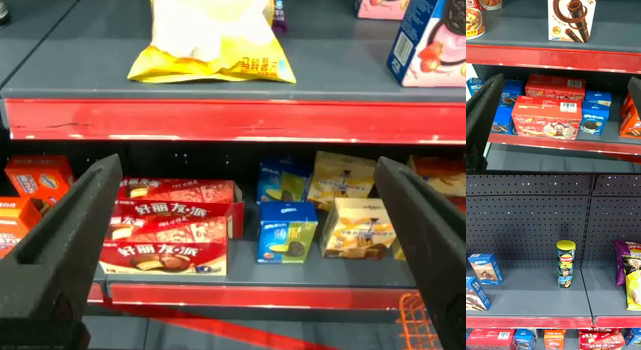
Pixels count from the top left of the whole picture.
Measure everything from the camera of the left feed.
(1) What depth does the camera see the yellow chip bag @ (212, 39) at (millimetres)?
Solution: In camera coordinates, the yellow chip bag @ (212, 39) has a depth of 309 millimetres.
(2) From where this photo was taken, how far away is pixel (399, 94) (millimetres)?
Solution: Pixel (399, 94) appears at a camera distance of 326 millimetres.
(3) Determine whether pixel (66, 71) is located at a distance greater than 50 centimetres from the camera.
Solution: no
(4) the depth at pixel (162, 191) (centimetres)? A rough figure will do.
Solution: The depth of pixel (162, 191) is 63 centimetres.
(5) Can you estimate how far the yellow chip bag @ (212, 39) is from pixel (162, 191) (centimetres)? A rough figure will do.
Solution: As the crow flies, pixel (162, 191) to the yellow chip bag @ (212, 39) is 37 centimetres.
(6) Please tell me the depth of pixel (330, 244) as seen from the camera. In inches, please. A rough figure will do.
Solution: From the viewpoint of this photo, pixel (330, 244) is 25 inches away.
